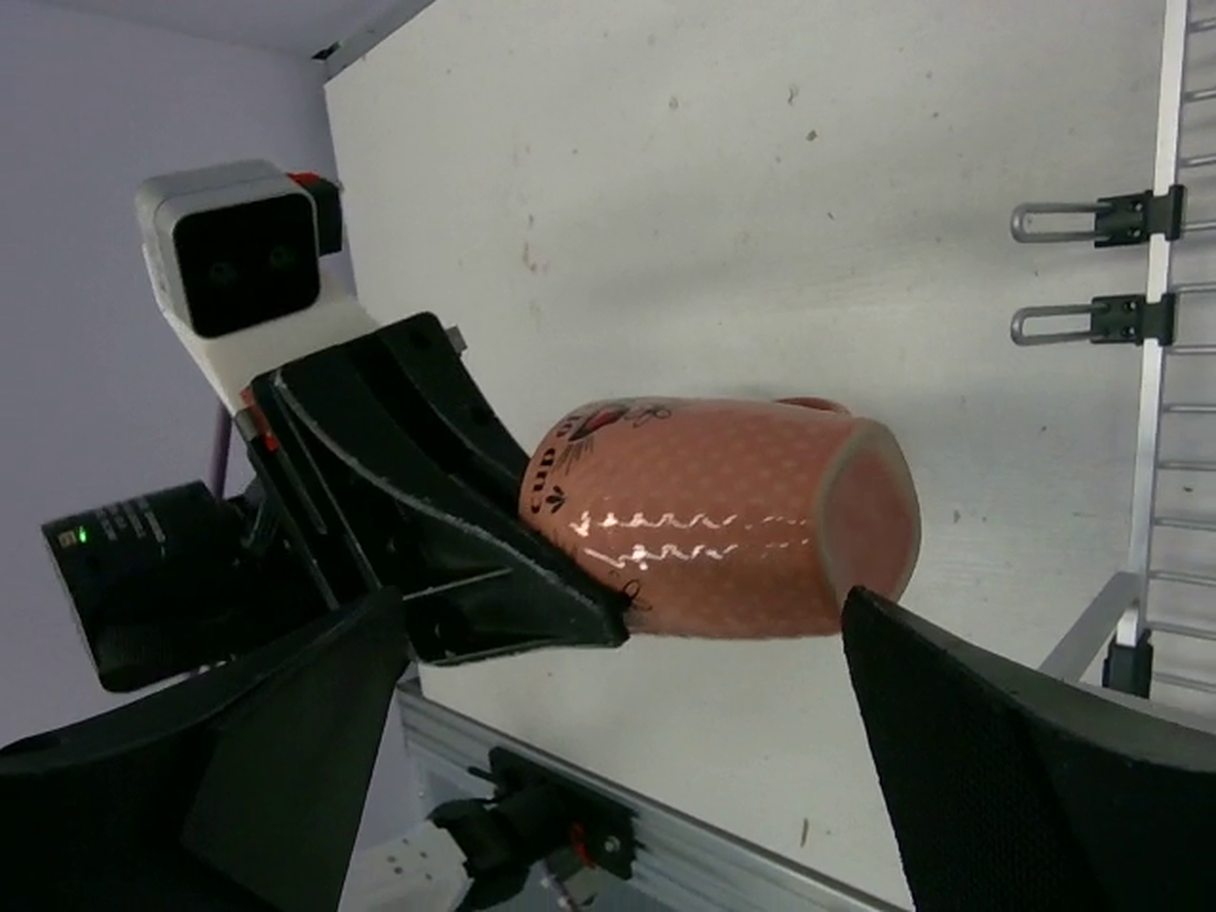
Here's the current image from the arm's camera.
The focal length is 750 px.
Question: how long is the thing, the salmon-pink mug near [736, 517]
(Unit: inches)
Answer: 3.9 inches.

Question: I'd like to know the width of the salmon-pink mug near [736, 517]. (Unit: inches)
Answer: 2.3 inches.

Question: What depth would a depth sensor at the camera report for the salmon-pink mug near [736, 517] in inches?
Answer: 6.4 inches.

